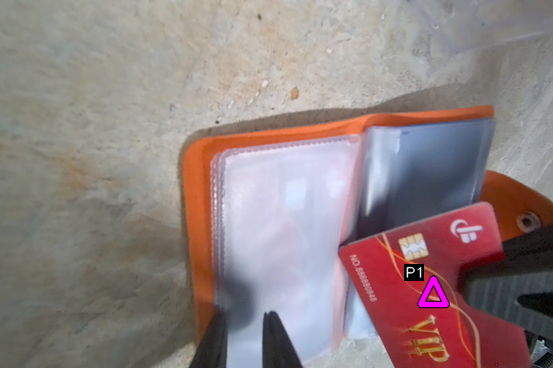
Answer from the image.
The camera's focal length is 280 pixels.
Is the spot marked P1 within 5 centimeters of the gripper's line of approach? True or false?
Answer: False.
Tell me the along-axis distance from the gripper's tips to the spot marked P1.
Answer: Around 1.7 centimeters.
